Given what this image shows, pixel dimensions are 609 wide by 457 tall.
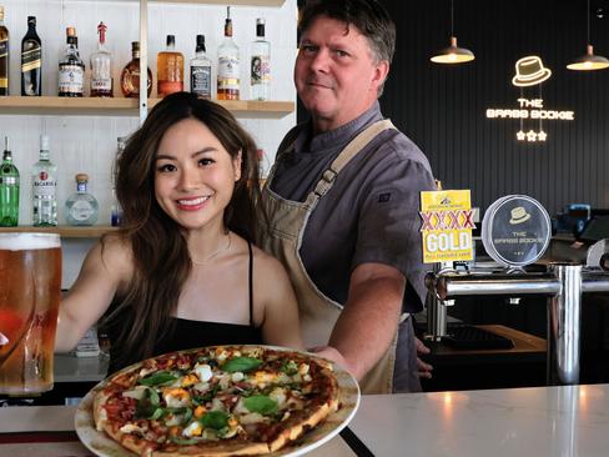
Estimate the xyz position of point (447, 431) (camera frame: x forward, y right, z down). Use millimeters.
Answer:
(1002, 190, 270)

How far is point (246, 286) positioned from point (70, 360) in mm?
1357

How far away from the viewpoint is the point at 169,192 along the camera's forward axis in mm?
1454

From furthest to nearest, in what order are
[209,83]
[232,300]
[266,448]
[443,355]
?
[209,83], [443,355], [232,300], [266,448]

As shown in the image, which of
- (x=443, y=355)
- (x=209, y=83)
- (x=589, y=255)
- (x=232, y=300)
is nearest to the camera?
(x=589, y=255)

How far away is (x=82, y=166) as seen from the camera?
9.66ft

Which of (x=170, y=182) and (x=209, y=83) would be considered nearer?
(x=170, y=182)

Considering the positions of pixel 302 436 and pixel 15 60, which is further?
pixel 15 60

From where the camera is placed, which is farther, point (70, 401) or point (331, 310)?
point (70, 401)

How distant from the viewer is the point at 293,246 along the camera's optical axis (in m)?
1.71

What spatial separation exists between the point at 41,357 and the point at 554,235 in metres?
7.45

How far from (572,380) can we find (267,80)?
188 centimetres

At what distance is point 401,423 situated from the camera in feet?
3.39

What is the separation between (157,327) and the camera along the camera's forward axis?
1521mm

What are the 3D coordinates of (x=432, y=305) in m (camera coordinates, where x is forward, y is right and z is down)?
(2.52, 0.43, 0.26)

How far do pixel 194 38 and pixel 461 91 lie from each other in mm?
6379

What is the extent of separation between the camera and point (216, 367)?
43.2 inches

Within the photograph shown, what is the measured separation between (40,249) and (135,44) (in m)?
1.84

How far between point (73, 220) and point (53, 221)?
0.26 feet

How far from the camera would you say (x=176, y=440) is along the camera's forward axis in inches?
33.5

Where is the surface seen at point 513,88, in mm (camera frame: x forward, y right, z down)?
(9028, 2495, -1677)

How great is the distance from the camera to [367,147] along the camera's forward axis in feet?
5.63

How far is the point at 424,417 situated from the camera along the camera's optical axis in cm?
106
